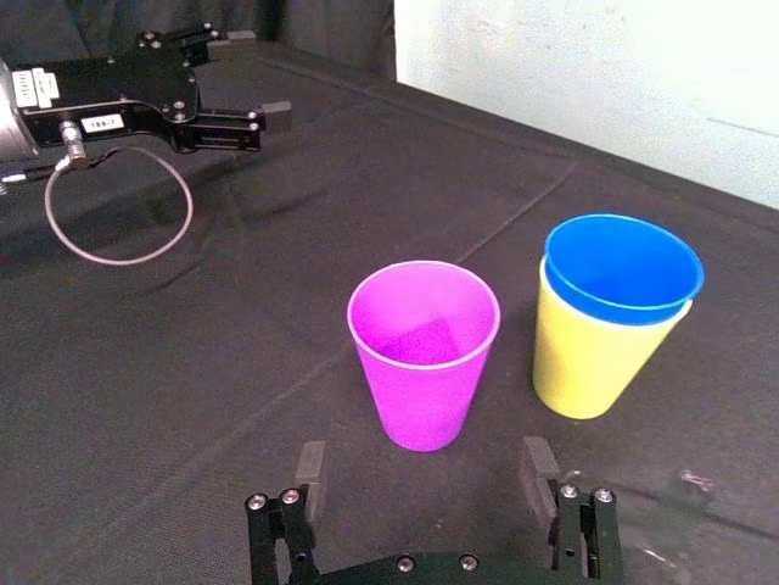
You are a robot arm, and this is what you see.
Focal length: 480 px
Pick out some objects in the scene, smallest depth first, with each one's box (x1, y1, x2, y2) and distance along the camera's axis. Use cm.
yellow plastic cup: [533, 256, 693, 419]; 21.5 cm
blue plastic cup: [545, 214, 705, 325]; 24.1 cm
pink plastic cup: [347, 261, 500, 451]; 25.3 cm

